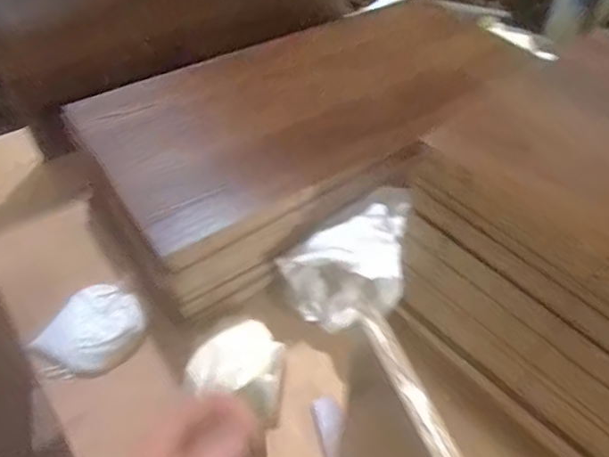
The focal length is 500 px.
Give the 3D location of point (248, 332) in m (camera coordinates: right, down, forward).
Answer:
(-0.068, 0.128, 0.617)

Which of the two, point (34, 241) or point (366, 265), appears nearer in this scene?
point (366, 265)

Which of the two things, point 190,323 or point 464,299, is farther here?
point 190,323

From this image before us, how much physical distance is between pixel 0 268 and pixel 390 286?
600 millimetres

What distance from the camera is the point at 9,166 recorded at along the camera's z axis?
992 mm

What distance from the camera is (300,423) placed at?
584 mm

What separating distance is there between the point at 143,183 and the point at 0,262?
33.2 centimetres

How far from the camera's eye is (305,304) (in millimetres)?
670

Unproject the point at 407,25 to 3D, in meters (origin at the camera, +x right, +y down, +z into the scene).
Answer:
(0.188, -0.373, 0.902)

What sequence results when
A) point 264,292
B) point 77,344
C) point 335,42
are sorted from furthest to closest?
point 335,42
point 264,292
point 77,344

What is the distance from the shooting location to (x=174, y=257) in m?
0.566

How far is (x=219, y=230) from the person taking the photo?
1.916ft

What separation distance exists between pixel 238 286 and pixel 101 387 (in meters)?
0.211

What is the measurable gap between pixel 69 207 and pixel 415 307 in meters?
0.596

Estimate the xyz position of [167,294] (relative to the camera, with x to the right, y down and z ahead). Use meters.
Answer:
(-0.168, 0.081, 0.624)

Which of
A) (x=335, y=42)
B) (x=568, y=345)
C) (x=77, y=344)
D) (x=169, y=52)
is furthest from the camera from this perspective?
(x=169, y=52)

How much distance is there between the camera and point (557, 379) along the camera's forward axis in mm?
482

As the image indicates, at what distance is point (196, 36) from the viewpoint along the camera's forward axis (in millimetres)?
1006

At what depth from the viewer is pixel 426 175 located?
457 millimetres

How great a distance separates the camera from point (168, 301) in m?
0.633

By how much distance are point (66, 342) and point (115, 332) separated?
0.060 m

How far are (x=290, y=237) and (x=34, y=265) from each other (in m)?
0.419

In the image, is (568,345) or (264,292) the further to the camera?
(264,292)
